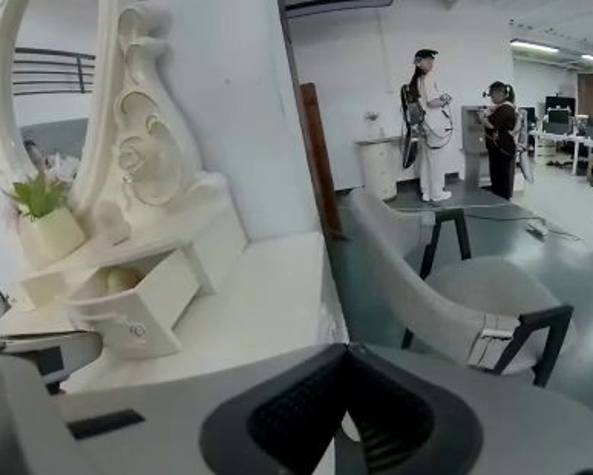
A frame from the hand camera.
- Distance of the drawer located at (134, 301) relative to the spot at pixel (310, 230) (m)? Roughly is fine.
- 0.28m.
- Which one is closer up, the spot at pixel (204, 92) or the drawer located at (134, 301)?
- The drawer located at (134, 301).
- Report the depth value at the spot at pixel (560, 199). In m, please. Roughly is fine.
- 1.87m.
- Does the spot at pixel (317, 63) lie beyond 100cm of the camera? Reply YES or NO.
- YES.
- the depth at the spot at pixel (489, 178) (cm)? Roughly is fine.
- 256cm.
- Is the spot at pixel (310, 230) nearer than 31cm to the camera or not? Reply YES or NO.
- NO.
